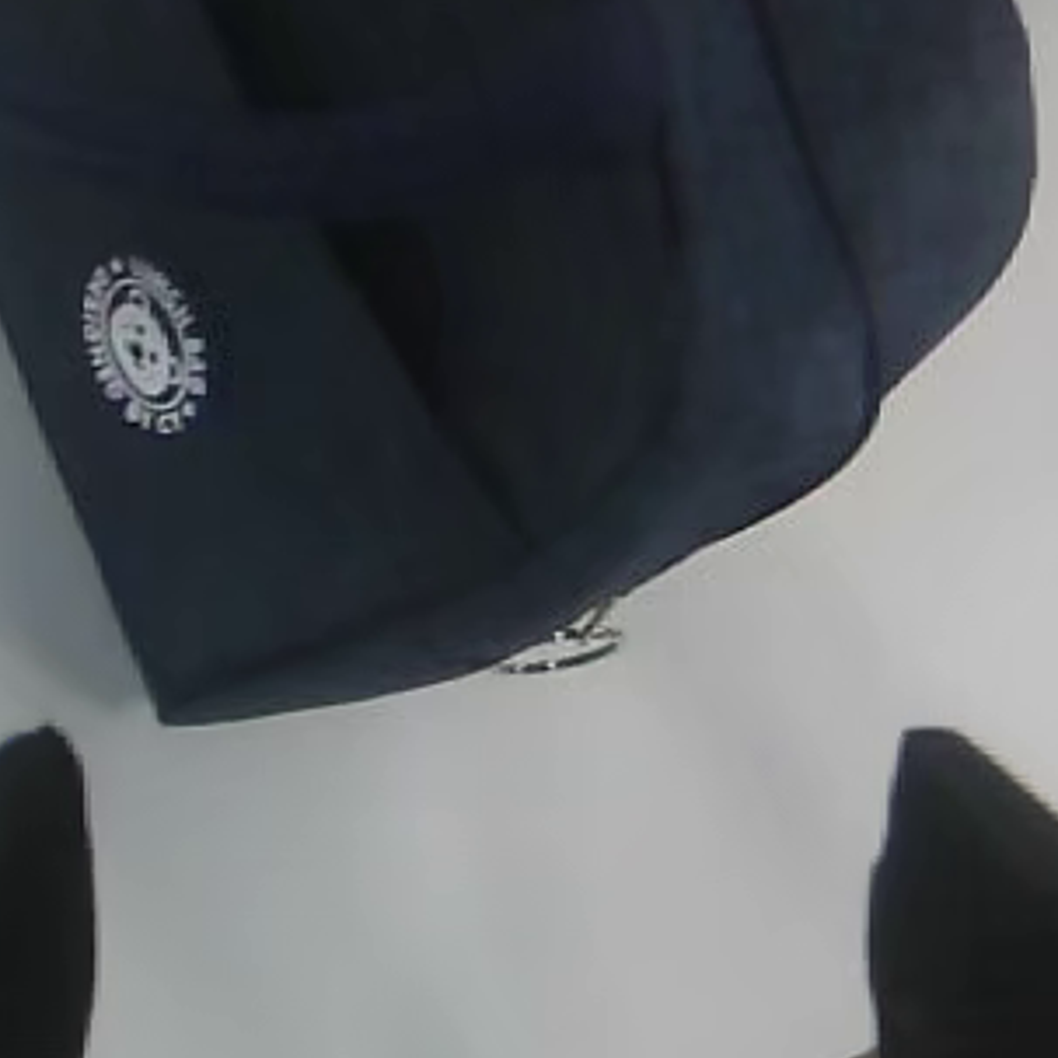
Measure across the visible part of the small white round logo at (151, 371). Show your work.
Physical span ≈ 2.3 cm
Opposite edges: (124, 260), (168, 436)
Apparent span = √((168 − 124)² + (436 − 260)²) = 181 px
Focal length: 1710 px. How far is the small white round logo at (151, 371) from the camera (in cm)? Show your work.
Distance = focal length × physical span / apparent span = 1710 × 2.3 / 181 = 21.7 cm
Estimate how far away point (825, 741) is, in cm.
34.3
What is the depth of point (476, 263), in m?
0.166
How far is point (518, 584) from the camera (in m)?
0.176
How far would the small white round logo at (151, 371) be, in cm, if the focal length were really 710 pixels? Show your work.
Distance = focal length × physical span / apparent span = 710 × 2.3 / 181 = 9.0 cm
